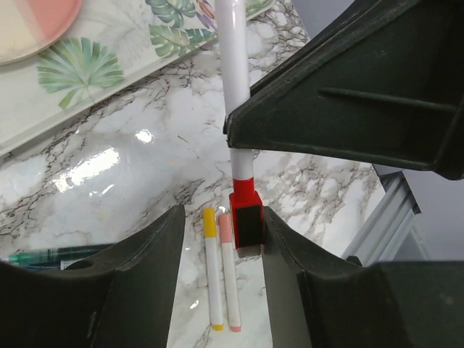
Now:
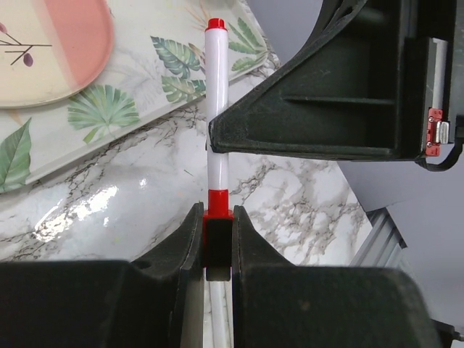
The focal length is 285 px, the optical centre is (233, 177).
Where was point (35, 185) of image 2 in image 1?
[7, 159]
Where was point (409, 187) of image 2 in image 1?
hidden
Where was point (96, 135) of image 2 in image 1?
[73, 99]
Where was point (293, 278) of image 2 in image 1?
on the gripper
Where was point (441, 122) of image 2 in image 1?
moved
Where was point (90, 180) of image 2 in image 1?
[71, 150]
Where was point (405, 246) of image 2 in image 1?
[419, 211]
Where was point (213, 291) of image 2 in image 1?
[210, 265]
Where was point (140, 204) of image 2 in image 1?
[128, 176]
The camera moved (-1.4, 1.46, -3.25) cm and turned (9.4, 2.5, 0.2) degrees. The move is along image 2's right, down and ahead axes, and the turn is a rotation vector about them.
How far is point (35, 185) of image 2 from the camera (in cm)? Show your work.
In image 1: (7, 159)
Lens distortion: small
Without the rotation = (7, 159) rotated by (-9.4, -2.5, -0.2) degrees = (-15, 207)
Shift in x = -15 − 35 = -50 px
Pixels from centre = -15 − 233 = -248 px
Depth = (focal length × move right − pixels from centre × move ahead) ÷ shift = (285 × (-1.4) − (-248) × (-3.25)) ÷ (-50) = (-399 − 806) ÷ (-50) = -1205 ÷ (-50) = 24.1 cm
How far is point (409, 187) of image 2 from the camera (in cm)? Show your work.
In image 1: hidden, so can't triangulate
Depth ≈ 51.5 cm
